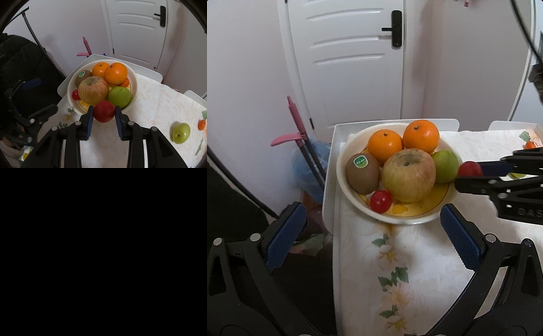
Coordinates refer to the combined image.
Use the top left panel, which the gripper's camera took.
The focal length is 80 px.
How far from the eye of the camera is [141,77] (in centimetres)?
23.1

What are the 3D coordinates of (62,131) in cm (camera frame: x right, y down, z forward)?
(-4.3, 4.6, 6.6)

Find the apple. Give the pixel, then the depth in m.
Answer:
(93, 90), 0.156 m

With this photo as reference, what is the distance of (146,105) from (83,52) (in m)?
0.835

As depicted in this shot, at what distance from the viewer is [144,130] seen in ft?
0.222

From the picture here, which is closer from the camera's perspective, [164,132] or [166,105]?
[164,132]

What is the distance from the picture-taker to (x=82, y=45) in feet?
2.454

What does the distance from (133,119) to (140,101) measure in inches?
2.10

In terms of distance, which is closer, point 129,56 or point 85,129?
point 85,129

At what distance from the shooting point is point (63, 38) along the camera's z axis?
52.9cm

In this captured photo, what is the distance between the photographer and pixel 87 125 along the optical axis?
3.03 inches

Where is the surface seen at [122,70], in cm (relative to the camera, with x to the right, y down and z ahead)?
(4.3, -3.8, 16.8)

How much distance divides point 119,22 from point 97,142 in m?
1.164

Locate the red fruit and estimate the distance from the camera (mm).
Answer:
(104, 111), 105 mm

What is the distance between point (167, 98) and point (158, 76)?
7.1 centimetres

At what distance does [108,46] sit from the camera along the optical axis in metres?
1.157

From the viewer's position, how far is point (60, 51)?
22.38 inches

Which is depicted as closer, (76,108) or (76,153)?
(76,153)

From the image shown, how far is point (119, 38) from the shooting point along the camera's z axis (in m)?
0.972
